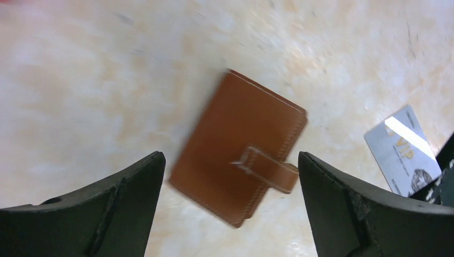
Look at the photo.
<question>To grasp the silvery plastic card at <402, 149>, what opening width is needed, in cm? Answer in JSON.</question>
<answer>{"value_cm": 5.5}</answer>
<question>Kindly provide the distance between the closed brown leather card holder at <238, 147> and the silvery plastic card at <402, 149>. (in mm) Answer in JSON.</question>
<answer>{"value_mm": 170}</answer>
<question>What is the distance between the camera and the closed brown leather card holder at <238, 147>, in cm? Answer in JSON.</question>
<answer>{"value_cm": 16.7}</answer>
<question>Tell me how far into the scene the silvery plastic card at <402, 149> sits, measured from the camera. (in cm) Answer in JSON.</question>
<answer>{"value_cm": 22.1}</answer>
